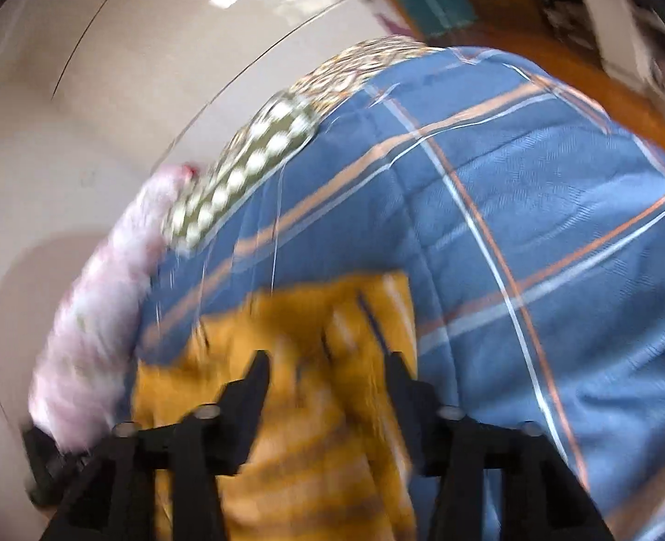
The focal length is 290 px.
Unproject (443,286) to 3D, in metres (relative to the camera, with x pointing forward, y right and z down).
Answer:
(0.184, 0.076, 0.010)

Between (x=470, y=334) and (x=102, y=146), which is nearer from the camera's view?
(x=470, y=334)

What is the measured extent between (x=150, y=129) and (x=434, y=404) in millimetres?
2295

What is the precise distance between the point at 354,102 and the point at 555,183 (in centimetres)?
41.1

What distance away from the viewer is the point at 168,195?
0.944 meters

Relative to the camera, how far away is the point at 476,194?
0.655ft

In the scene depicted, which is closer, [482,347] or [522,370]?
[522,370]

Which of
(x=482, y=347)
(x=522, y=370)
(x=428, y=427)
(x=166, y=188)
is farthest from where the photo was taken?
(x=166, y=188)

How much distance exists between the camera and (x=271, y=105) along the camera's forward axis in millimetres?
439

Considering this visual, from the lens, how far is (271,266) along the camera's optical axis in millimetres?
335

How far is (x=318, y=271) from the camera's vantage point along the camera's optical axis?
27.6 cm

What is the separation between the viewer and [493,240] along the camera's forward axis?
17.4 centimetres

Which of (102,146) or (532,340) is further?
(102,146)

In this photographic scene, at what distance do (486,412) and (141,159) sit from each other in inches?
96.23

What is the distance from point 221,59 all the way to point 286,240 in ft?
5.893

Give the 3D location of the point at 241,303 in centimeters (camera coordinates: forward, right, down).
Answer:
(33.5, -11.1, 4.0)

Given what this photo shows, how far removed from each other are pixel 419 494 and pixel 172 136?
2264 millimetres

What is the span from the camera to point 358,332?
0.184 m

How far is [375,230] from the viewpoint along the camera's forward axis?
0.834ft

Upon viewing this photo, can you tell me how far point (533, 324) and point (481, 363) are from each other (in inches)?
1.47

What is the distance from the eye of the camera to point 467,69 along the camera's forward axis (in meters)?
0.303

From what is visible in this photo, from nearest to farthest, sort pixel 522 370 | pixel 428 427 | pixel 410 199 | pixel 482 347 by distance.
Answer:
pixel 428 427 < pixel 522 370 < pixel 482 347 < pixel 410 199

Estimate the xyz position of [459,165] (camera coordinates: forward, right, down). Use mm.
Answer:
(224, 113, -94)
